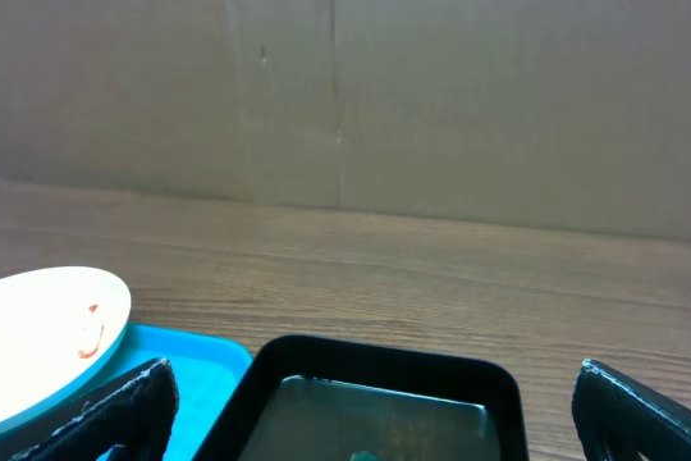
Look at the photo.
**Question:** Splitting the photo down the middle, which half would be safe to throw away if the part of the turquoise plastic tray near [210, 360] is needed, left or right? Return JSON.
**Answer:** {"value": "right"}

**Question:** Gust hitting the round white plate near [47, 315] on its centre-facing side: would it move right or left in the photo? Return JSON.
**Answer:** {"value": "left"}

